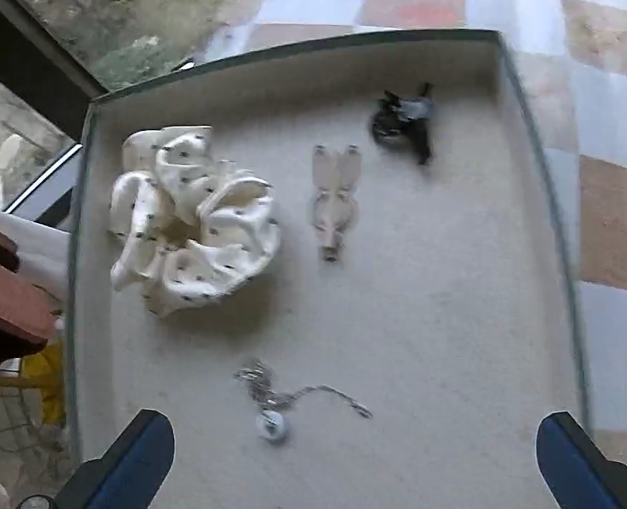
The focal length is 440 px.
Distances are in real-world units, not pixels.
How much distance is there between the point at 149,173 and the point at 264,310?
0.081 meters

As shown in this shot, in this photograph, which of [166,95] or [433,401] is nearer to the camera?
[433,401]

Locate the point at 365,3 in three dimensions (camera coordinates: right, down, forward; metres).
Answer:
(0.028, -0.157, 0.240)

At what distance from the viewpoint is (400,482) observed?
6.45 inches

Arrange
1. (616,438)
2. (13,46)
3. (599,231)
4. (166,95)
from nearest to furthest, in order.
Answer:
(616,438)
(599,231)
(166,95)
(13,46)

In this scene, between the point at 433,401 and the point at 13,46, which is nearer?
the point at 433,401

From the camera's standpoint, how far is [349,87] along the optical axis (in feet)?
0.691

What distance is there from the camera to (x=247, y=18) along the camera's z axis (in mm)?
253

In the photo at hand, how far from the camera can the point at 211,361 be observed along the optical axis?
19.3cm

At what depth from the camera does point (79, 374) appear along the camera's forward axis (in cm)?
17.8

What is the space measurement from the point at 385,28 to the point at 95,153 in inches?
6.90

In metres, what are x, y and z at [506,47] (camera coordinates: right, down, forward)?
(0.086, -0.098, 0.173)

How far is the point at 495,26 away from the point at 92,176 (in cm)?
24.0

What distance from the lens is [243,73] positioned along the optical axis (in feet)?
0.670

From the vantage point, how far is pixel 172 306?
0.605 ft

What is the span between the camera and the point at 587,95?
0.199m

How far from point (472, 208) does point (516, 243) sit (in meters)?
0.025

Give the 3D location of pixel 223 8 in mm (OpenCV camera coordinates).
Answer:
(-66, -172, 269)

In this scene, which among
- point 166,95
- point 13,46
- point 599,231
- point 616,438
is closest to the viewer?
point 616,438

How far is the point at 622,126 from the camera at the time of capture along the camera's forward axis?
0.625 ft

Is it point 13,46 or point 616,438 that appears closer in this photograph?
point 616,438

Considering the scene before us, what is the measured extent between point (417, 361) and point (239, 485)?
9.7 cm

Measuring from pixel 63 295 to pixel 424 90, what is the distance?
0.676m
